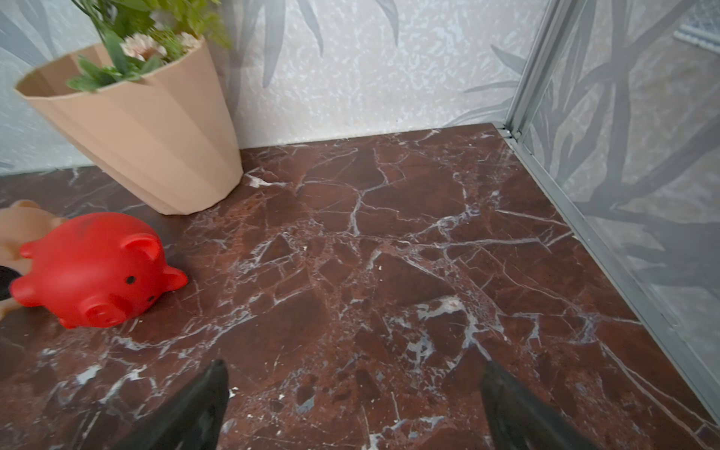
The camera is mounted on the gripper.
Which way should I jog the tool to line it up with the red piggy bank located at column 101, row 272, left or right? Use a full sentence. To reach the red piggy bank located at column 101, row 272, the hand has to go left.
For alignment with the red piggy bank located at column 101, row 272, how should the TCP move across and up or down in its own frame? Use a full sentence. The in-plane displacement from the gripper axis to the red piggy bank located at column 101, row 272 amounts to 24 centimeters to the left and 5 centimeters down.
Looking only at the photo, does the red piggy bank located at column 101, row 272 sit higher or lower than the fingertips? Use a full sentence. In the photo, the red piggy bank located at column 101, row 272 appears higher than the fingertips.
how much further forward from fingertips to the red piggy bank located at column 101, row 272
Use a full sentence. The forward offset of the red piggy bank located at column 101, row 272 from the gripper's fingertips along the gripper's pointing direction is 13 centimeters.
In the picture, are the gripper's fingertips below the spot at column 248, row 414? No.
